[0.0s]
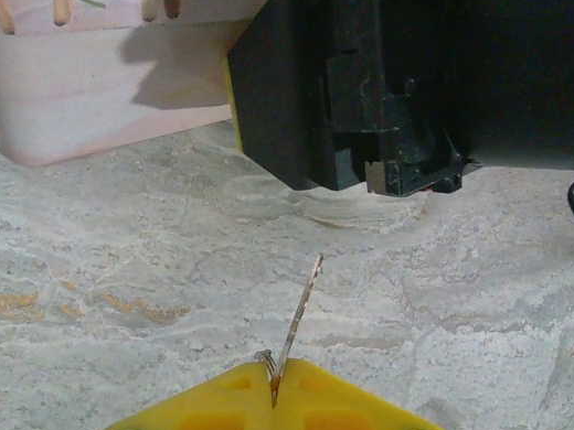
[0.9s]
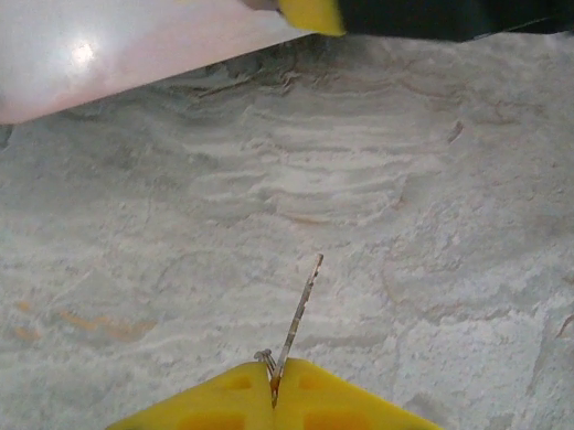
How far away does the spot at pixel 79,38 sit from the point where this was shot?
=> 11.8 cm
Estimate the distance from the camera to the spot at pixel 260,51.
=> 23.7 cm
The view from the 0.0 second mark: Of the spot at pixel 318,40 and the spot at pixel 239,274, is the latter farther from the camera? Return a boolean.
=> true
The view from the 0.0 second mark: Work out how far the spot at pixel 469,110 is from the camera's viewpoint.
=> 11.3 cm
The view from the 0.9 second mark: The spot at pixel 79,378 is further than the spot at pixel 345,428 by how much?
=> 7.0 cm
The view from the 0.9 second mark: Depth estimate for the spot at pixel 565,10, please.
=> 8.1 cm
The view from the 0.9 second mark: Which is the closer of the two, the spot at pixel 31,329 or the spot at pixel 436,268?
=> the spot at pixel 31,329
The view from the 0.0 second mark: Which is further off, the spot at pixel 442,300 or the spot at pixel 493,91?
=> the spot at pixel 442,300
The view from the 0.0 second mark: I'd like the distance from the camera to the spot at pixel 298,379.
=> 8.0 cm
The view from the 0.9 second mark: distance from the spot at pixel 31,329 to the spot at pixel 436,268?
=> 18.7 cm
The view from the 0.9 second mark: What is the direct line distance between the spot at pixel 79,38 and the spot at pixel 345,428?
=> 11.8 cm
